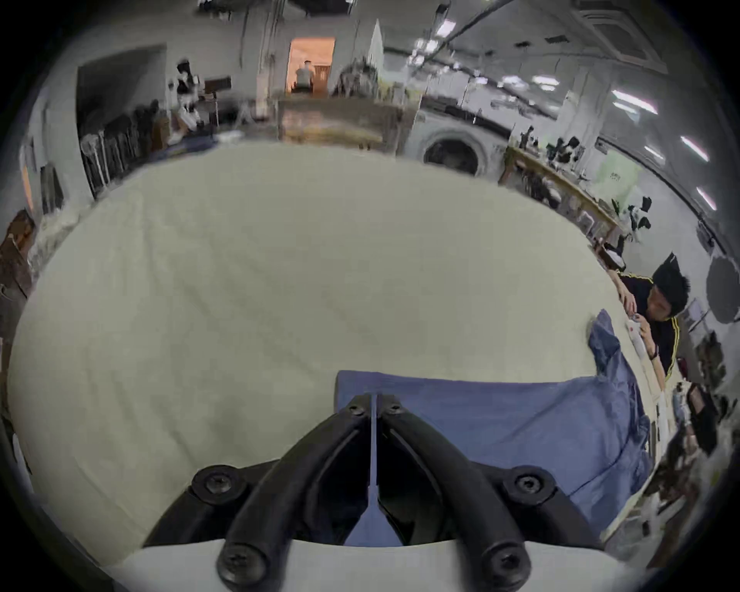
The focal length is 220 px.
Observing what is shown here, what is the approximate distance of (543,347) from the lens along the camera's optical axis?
0.833ft

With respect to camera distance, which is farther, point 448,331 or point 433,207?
point 433,207

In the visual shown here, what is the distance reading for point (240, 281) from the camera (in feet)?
0.74

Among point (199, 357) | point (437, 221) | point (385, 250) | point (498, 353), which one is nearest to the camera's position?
point (199, 357)

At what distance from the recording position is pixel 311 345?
20.2cm

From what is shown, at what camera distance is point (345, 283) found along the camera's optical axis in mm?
253

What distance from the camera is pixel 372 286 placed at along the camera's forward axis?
0.847ft

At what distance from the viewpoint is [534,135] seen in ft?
12.60

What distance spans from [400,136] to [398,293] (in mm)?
1303

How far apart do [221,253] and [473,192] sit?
0.66 meters

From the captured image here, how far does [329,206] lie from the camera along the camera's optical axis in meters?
0.35

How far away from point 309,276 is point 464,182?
64.2 centimetres

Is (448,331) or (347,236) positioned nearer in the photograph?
(448,331)

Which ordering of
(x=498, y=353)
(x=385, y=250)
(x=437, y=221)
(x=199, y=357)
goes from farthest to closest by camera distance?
(x=437, y=221), (x=385, y=250), (x=498, y=353), (x=199, y=357)

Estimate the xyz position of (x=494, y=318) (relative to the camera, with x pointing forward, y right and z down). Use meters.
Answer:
(0.268, 0.168, 0.029)

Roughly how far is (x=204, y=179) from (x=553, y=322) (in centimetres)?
76.5

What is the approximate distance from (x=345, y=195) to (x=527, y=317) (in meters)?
0.38

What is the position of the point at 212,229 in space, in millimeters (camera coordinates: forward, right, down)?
(264, -236, -100)

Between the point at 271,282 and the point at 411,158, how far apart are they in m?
1.24

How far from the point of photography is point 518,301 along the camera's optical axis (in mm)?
302

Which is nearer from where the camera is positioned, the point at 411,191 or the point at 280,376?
the point at 280,376

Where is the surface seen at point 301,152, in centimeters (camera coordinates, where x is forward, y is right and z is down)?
(54.7, -20.8, -43.5)

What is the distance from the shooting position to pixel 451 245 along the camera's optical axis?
353mm
